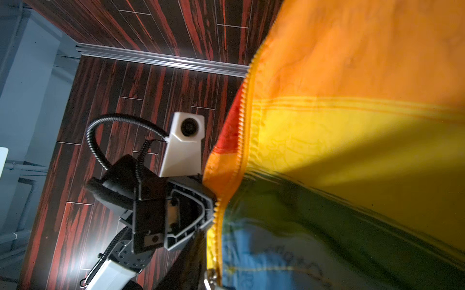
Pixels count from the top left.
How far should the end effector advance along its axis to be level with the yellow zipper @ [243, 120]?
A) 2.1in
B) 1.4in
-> A) 2.1in
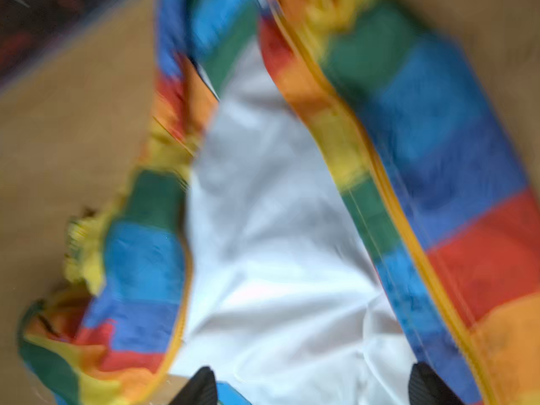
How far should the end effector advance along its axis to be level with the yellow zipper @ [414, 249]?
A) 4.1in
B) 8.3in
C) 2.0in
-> A) 4.1in
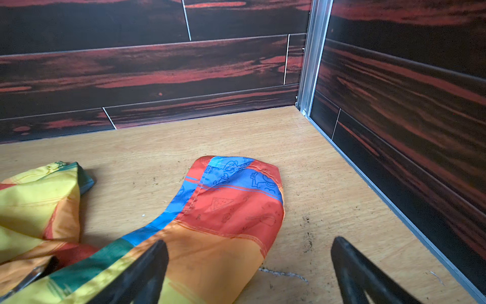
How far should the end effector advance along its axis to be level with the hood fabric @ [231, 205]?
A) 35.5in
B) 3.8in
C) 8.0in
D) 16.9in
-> B) 3.8in
